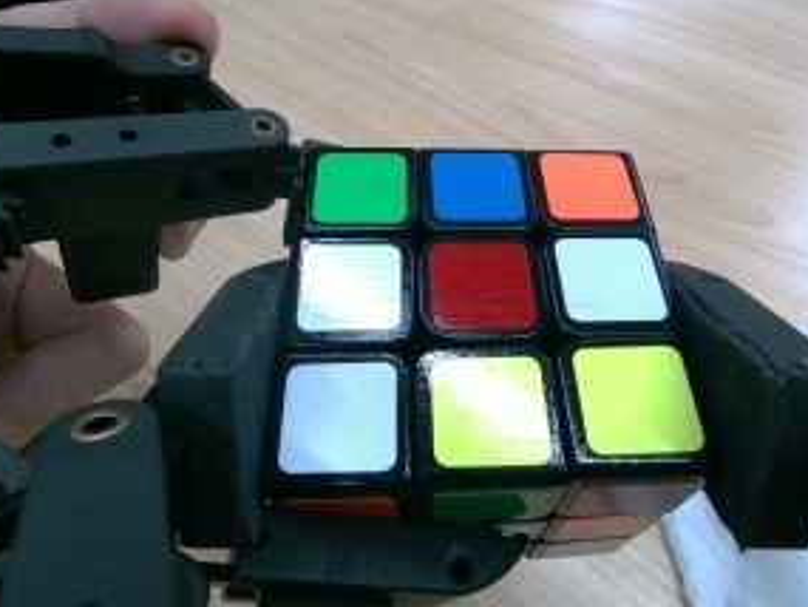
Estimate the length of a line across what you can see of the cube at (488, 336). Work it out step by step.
Real span ~ 5.4 cm
Opposite edges: (485, 519), (492, 150)
Span in the image = sqrt((492 - 485)**2 + (519 - 150)**2) = 369 px
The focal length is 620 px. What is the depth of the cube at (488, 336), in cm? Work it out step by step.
Depth = focal length * real span / span in the image = 620 * 5.4 / 369 = 9.1 cm
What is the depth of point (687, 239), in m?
0.265
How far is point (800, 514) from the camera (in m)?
0.065
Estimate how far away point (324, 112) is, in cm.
33.0
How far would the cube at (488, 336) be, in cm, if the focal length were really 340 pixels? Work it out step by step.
Depth = focal length * real span / span in the image = 340 * 5.4 / 369 = 5.0 cm
